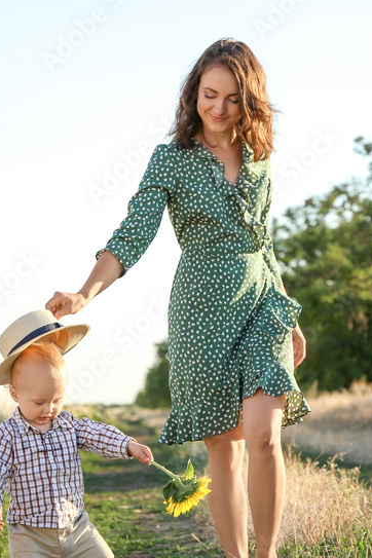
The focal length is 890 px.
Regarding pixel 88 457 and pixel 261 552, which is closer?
pixel 261 552

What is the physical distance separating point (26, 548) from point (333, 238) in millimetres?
28740

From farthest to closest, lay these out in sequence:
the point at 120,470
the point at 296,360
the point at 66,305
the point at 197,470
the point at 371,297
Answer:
the point at 371,297, the point at 120,470, the point at 197,470, the point at 296,360, the point at 66,305

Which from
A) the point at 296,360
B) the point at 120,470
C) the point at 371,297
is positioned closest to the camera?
the point at 296,360

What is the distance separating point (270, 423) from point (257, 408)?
10cm

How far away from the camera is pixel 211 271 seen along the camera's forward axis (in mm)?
4311

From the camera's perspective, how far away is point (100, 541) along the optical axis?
423cm

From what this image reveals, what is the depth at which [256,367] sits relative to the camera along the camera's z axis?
4.18 metres

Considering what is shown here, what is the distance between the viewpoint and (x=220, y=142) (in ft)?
14.8

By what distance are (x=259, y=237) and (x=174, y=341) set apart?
0.67 meters

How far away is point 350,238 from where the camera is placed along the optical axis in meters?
31.4

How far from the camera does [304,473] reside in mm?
6591

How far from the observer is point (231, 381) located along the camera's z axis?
4.26 metres

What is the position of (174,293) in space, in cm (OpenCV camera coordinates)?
(-6, 7, 443)

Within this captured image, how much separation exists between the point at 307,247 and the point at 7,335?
95.6 ft

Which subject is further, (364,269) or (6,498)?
(364,269)

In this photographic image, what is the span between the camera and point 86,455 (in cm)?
1549

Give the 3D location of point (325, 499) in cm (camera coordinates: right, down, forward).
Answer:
(82, 130, 516)

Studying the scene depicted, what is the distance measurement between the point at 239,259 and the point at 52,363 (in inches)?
40.6

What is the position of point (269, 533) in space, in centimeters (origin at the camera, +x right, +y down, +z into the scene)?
(39, 120, 411)

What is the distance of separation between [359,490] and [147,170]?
258cm

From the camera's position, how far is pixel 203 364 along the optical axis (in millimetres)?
4265

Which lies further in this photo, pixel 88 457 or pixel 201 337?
pixel 88 457
